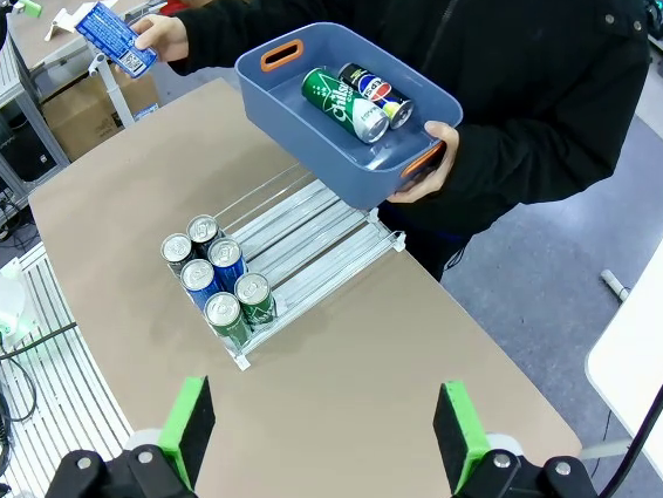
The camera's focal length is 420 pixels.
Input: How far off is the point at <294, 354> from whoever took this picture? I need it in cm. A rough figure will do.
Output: 69cm
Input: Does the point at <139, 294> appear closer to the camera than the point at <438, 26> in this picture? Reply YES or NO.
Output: NO
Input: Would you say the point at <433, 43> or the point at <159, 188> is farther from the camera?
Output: The point at <159, 188>
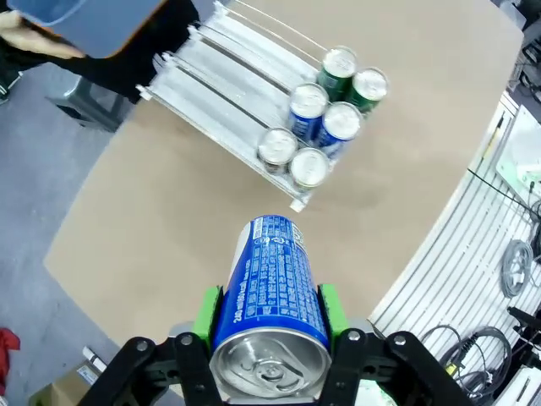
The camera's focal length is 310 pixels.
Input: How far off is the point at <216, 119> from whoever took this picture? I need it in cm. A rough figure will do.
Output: 53cm
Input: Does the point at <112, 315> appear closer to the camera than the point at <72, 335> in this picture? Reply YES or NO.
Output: YES
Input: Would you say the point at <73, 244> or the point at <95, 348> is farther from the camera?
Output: The point at <95, 348>
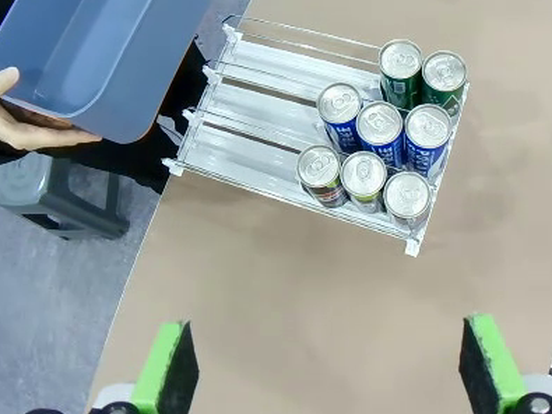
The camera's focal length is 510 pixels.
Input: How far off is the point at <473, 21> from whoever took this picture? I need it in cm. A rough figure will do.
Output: 67cm
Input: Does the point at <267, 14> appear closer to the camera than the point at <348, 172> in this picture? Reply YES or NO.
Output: NO
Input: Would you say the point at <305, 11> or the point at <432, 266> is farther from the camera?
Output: The point at <305, 11>
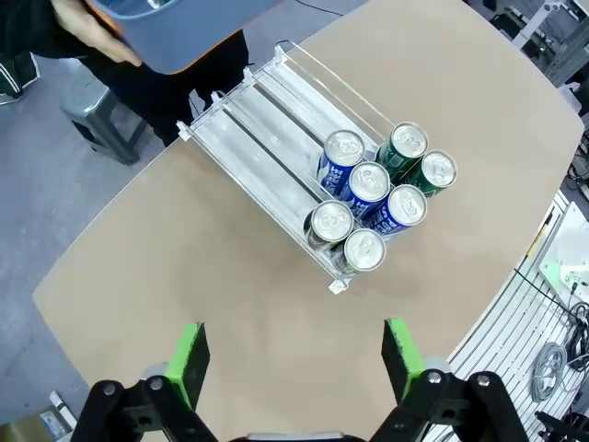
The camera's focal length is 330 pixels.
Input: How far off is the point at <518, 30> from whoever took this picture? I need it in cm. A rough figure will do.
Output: 172cm
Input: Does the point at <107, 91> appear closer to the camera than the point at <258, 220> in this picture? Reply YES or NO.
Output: NO
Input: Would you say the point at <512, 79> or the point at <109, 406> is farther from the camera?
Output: The point at <512, 79>
